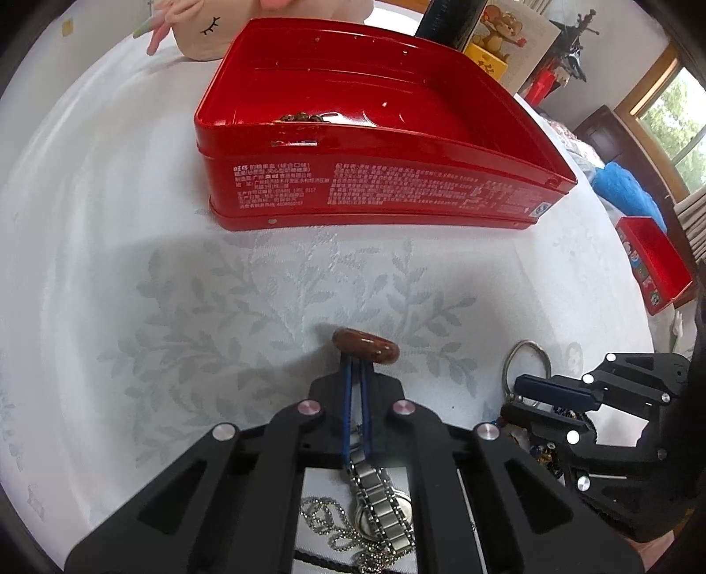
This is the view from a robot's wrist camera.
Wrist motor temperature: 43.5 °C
(1) How far would I have to move to get from the open red tin at (379,186) to the point at (432,394) in a straight line? Report lengths in mm. Roughly is fine. Don't use digits.
Solution: One hundred eight millimetres
(2) Say which is nearer to the lens: the point at (414,93) or the point at (240,188).
Solution: The point at (240,188)
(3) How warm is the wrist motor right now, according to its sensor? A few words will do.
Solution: 43.5 °C
(4) what's the gap in depth from the point at (345,434) to the point at (432,394)
Report lengths in mm. Roughly is fine. Don't use digits.
Solution: Fifty-seven millimetres
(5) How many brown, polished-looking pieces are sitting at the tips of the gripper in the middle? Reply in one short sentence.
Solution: There is one brown piece at the gripper tips.
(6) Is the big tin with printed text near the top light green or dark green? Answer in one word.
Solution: Red
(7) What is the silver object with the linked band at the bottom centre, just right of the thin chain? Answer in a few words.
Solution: A metal-banded wristwatch
(8) Is the point at (467,395) farther from the camera than the point at (253,118), or is it the other way around?
Solution: The point at (253,118)
